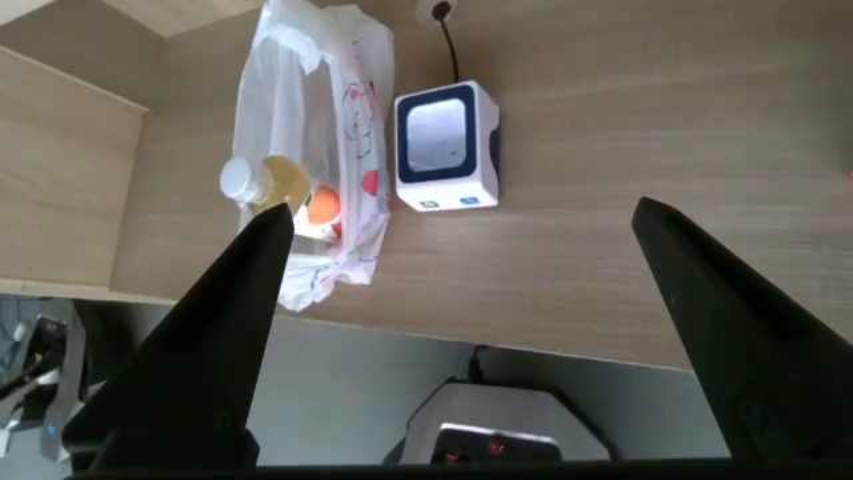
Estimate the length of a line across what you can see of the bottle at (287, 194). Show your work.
Real size ≈ 12.0 cm
Edge pixels: (224, 165), (339, 218)
Size in the image = √((339 - 224)² + (218 - 165)²) = 127 px
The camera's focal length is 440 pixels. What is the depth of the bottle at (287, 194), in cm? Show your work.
Depth = focal length × real size / size in the image = 440 × 12.0 / 127 = 41.6 cm
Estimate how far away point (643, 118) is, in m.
0.400
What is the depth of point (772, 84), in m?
0.361
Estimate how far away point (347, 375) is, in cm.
131.7
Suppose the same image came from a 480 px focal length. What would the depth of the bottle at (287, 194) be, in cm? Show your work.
Depth = focal length × real size / size in the image = 480 × 12.0 / 127 = 45.4 cm
